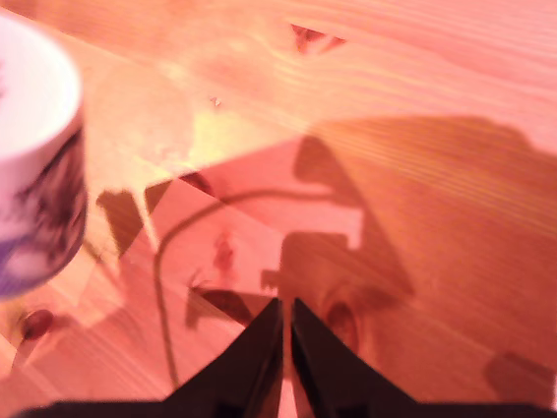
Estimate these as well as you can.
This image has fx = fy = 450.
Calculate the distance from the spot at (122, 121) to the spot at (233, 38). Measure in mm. That's roughly 82 mm.
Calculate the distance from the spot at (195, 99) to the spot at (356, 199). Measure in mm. That's roughly 105 mm.
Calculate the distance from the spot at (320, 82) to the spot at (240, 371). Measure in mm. That's roughly 153 mm.
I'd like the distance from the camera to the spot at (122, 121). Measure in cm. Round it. Roughly 26 cm from the viewpoint.
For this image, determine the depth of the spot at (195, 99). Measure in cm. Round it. 24 cm or so.
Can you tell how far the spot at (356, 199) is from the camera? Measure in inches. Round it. Roughly 8 in.
